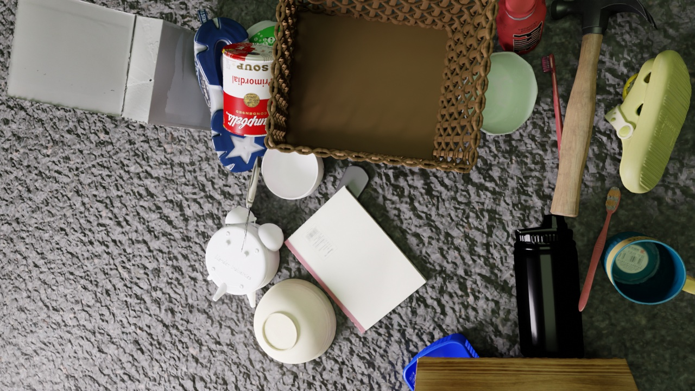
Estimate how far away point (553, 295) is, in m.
0.674
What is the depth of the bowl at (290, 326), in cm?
86.3
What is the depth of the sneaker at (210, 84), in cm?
84.5
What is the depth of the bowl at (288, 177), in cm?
85.1
